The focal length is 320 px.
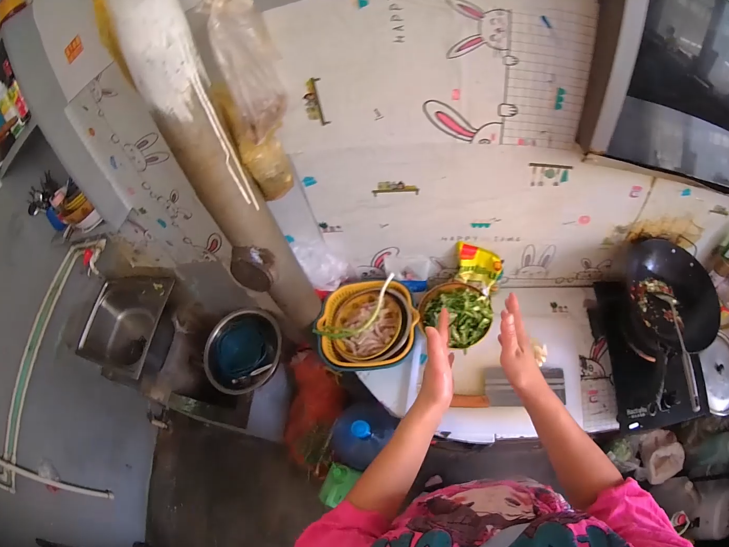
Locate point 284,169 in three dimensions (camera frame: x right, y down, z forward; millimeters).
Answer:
(-147, -187, 551)

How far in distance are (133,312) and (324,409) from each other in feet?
3.08

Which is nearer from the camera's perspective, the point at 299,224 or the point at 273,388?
the point at 299,224

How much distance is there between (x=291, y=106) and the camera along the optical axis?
51.7cm

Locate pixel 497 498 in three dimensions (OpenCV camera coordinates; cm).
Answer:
(17.1, 30.3, 32.8)

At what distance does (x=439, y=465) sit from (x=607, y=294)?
0.98 metres

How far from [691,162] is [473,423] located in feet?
6.13

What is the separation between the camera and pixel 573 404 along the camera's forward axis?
0.62 metres

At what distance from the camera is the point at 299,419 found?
1.18 metres

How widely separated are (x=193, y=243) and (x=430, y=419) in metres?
0.89

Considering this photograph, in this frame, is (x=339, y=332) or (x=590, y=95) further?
(x=339, y=332)

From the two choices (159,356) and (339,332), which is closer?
(339,332)

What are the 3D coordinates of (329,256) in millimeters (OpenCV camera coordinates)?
(-92, -45, 841)

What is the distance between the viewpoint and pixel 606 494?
0.23 metres

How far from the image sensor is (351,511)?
0.992 feet

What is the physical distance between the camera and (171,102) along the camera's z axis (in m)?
0.34

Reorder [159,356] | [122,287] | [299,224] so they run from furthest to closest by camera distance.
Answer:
[122,287], [159,356], [299,224]

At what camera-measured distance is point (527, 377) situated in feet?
1.13

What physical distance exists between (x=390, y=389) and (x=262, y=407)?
2.138ft

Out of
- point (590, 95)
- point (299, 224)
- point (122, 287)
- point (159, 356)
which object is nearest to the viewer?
point (590, 95)

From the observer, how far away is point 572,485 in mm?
285

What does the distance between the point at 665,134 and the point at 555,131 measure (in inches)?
59.98

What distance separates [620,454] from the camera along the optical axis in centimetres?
86.8
